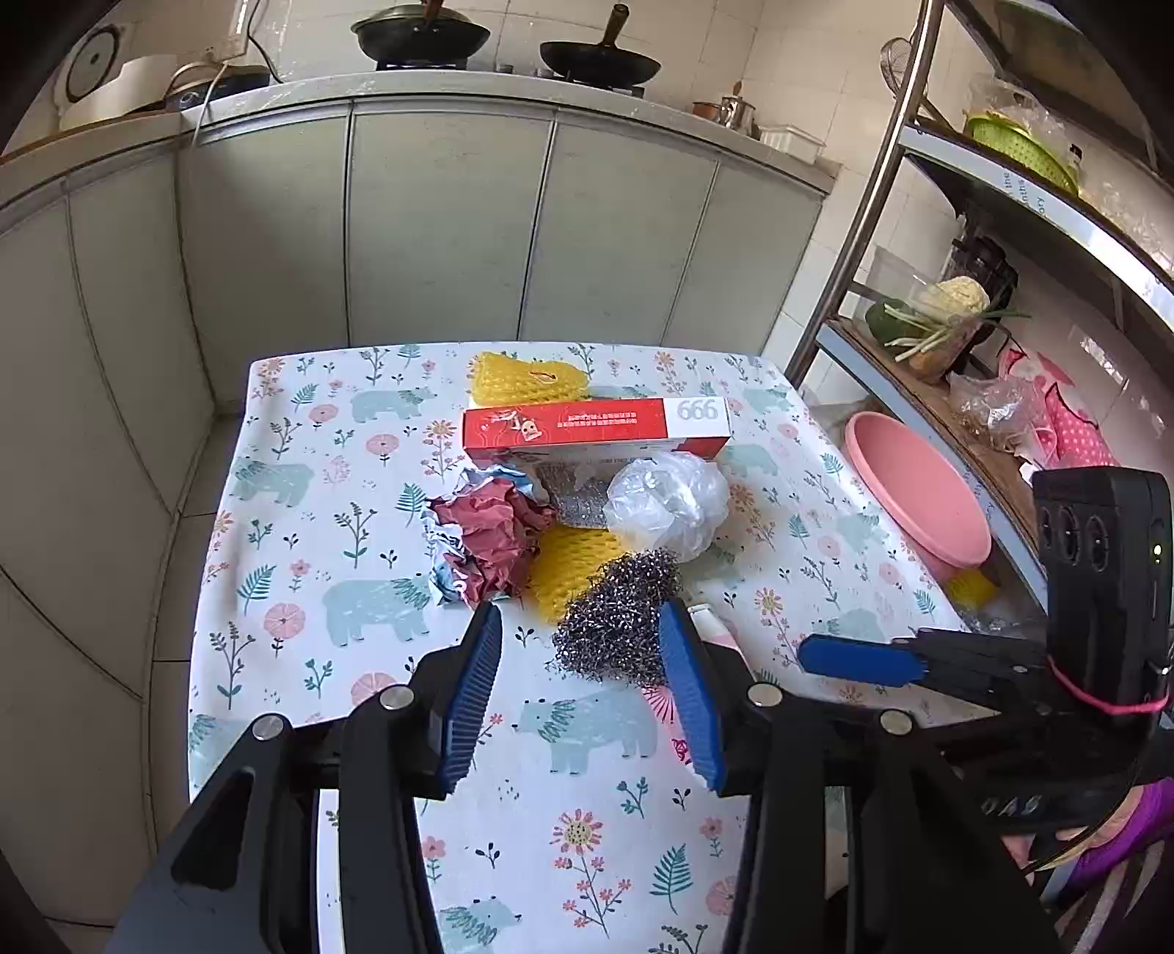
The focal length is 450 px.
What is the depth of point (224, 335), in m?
0.714
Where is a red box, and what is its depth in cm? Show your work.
Location: (596, 425)
Edges: (462, 434), (729, 427)
Size in the image = √((729 − 462)² + (434 − 427)²) = 267 px
True size ≈ 13.6 cm
Depth = focal length × true size / size in the image = 450 × 13.6 / 267 = 22.9 cm
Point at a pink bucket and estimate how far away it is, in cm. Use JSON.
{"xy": [916, 498], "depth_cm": 48.5}
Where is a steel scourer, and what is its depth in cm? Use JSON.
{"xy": [619, 619], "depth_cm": 17.2}
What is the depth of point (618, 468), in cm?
25.3
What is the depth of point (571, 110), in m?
0.639
